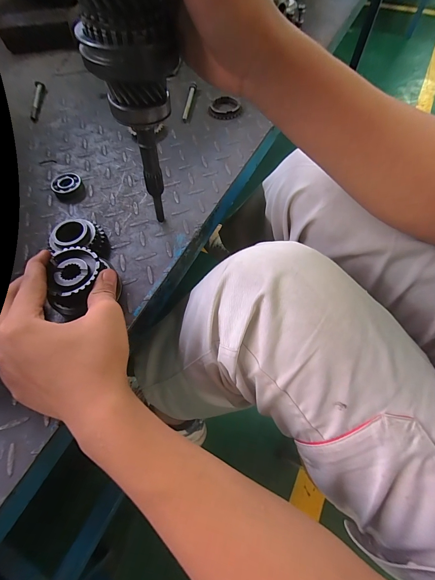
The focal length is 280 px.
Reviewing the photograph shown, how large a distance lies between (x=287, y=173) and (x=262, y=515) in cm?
33.5

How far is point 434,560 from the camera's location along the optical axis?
0.760ft

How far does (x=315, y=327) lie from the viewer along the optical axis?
0.721 feet

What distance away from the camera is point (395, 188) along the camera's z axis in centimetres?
23.9

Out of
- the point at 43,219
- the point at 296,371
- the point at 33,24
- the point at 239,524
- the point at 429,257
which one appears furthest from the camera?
the point at 33,24

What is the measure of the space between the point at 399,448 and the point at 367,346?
0.080 metres

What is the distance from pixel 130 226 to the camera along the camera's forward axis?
0.349 metres

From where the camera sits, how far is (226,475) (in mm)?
210

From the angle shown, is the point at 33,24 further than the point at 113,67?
Yes

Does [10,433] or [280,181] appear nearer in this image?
[10,433]

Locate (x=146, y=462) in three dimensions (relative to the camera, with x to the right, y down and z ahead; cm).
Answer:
(-4.8, 11.7, 18.7)

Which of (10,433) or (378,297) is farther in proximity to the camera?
(378,297)

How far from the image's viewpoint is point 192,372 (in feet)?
0.986

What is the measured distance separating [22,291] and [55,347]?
0.197 ft

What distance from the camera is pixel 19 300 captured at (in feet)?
0.711

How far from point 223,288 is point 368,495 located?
219mm

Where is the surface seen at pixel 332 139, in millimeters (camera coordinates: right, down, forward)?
(93, -122, 224)

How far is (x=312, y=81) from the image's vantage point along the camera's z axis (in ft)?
0.669

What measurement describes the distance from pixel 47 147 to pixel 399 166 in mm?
484

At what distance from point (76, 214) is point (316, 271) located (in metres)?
0.311

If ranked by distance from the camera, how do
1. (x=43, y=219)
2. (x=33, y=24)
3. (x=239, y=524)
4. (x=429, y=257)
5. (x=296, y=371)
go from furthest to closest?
1. (x=33, y=24)
2. (x=43, y=219)
3. (x=429, y=257)
4. (x=296, y=371)
5. (x=239, y=524)

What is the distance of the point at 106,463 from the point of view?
19.2 cm

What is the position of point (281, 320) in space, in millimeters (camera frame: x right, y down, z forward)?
(52, 25, 225)
